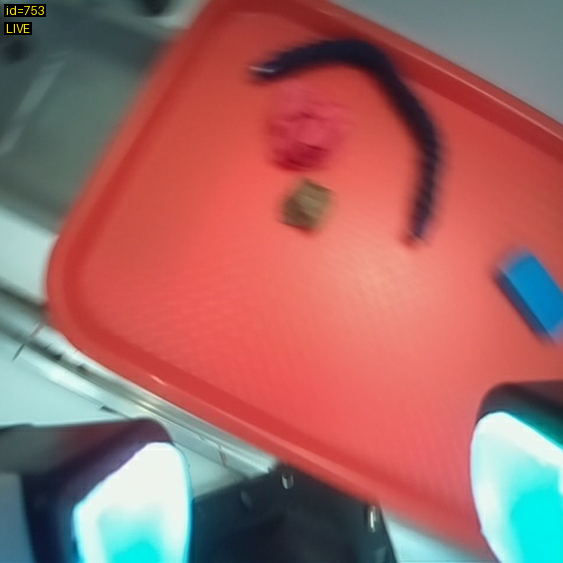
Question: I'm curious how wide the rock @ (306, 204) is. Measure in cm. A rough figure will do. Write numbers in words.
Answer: Three centimetres

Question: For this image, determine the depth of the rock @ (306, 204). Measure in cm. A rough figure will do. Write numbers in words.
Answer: Twenty-five centimetres

